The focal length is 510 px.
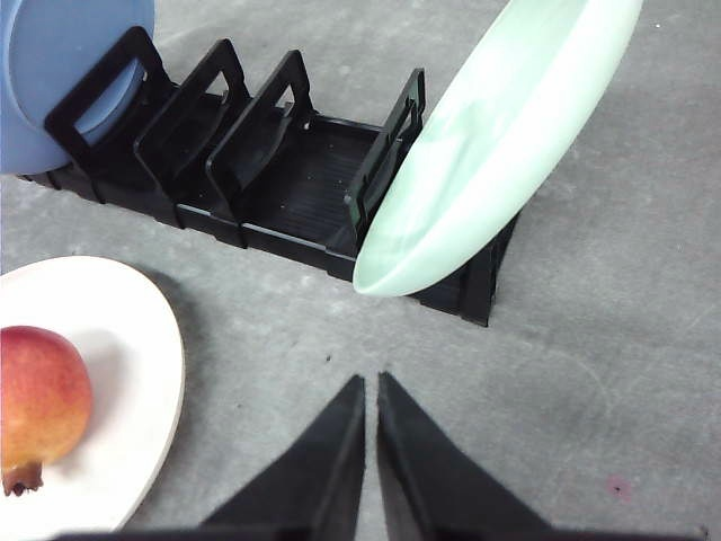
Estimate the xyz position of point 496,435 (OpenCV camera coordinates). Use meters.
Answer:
(0.064, 0.084, 0.259)

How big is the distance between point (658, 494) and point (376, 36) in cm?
39.2

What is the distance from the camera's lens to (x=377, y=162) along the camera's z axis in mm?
285

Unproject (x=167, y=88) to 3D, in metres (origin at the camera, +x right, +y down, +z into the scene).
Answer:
(-0.168, -0.149, 0.423)

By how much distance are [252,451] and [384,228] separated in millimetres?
142

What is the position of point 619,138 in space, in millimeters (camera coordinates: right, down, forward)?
(167, -88, 344)

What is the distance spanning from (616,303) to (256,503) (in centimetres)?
26.2

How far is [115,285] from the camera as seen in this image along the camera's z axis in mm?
340

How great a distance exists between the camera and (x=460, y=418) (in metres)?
0.266

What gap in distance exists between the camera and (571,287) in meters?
0.294

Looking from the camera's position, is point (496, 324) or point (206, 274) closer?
point (496, 324)

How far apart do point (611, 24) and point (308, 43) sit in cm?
35.2

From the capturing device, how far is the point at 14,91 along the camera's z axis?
11.80 inches

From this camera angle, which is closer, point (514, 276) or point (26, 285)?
point (514, 276)

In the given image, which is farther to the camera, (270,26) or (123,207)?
(270,26)

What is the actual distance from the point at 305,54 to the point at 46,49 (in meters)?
0.204

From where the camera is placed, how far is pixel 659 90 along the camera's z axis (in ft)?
1.178

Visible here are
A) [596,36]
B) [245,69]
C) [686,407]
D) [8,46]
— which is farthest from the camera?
[245,69]

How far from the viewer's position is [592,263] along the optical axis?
0.984 feet

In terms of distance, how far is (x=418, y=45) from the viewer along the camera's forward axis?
43.1 centimetres

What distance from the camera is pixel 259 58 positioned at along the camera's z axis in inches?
17.97

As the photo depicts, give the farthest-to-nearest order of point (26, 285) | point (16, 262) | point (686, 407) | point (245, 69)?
point (245, 69), point (16, 262), point (26, 285), point (686, 407)

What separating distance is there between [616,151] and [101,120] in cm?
36.7
